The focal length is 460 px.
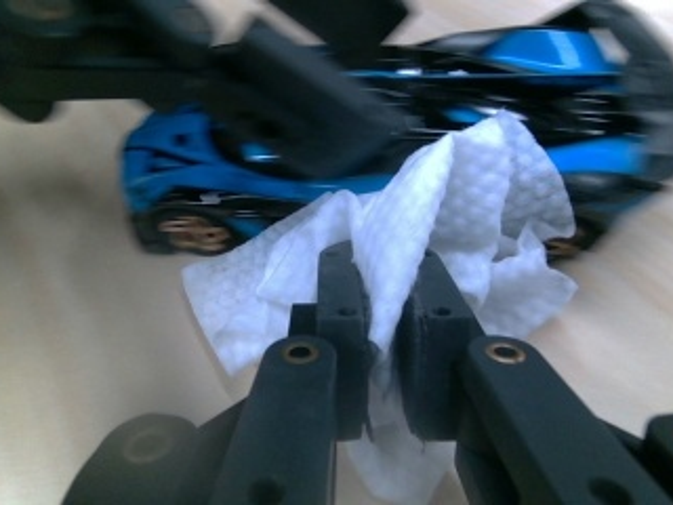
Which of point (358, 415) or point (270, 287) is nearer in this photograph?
point (358, 415)

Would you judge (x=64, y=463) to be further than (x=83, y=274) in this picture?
No

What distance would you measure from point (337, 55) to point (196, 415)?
10.2cm

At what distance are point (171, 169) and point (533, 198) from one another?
9.0 centimetres

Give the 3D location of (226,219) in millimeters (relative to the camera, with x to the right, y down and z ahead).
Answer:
(-28, -8, 117)

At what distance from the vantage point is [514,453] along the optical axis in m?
0.048

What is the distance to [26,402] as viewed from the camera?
4.57 inches

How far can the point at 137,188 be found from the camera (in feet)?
0.405

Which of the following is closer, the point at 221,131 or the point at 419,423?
the point at 419,423

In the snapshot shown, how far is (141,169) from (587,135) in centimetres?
11.7

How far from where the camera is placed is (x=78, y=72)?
0.067 metres

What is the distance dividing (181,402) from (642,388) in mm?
106

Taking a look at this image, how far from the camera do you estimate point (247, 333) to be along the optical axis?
0.099 metres

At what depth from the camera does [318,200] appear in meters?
0.109

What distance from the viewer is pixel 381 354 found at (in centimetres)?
7.1

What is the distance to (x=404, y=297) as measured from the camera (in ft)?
0.230

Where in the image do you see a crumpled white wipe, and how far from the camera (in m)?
(463, 194), 0.083 m

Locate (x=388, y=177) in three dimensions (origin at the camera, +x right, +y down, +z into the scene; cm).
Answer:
(1.2, -1.7, 10.5)
